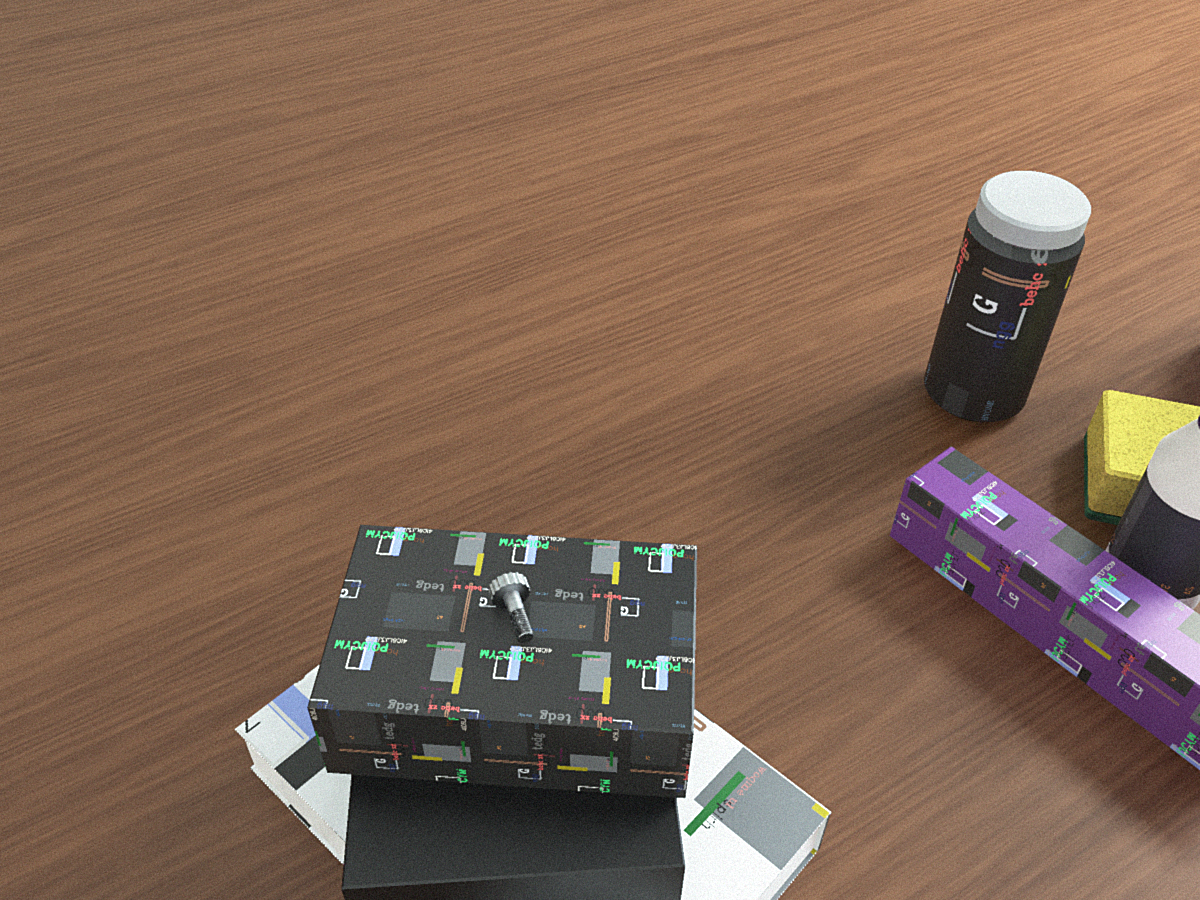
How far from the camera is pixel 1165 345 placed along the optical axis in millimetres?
735

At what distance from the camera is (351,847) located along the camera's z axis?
402 mm

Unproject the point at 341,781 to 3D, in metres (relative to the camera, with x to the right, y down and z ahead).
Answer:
(-0.107, 0.137, 0.479)

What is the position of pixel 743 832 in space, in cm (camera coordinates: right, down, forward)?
(5.8, 15.4, 46.5)

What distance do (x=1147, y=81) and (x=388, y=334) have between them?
0.692 m

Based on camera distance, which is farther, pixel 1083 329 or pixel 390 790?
pixel 1083 329

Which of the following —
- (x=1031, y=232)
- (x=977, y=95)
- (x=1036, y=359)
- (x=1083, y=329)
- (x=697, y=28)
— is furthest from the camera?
(x=697, y=28)

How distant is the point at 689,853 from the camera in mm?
458

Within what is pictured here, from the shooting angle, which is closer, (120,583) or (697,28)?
(120,583)

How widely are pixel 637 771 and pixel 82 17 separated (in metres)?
0.947

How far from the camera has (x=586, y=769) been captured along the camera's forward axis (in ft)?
1.334

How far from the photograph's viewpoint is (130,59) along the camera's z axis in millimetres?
991

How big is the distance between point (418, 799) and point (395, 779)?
0.040 feet

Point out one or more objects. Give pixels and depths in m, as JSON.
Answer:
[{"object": "box", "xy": [499, 695], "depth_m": 0.394}]

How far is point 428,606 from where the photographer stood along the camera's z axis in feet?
1.379

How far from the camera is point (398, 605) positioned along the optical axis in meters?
0.421

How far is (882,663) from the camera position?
562mm

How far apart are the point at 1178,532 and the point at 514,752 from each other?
13.40 inches
